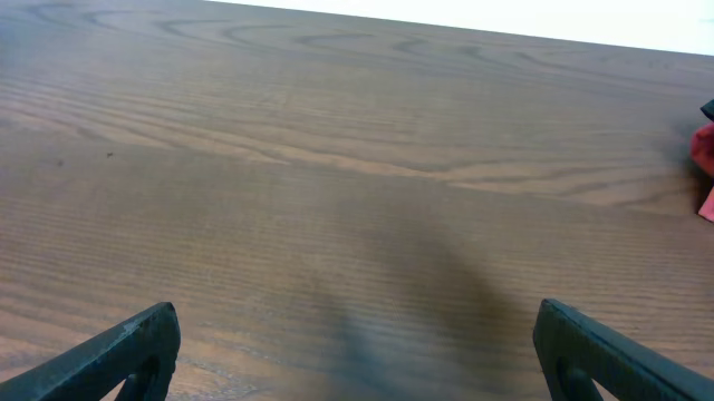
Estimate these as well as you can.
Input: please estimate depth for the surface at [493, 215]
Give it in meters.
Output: The surface at [493, 215] sits about 0.294 m away.
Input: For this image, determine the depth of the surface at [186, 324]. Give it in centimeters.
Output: About 22.0 cm from the camera.
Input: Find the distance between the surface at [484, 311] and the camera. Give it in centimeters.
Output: That's 23.7 cm.
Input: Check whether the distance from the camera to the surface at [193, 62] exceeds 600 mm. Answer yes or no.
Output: No.
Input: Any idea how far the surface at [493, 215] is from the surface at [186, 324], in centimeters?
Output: approx 23.7 cm
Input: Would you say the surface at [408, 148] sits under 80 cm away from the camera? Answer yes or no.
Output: Yes.
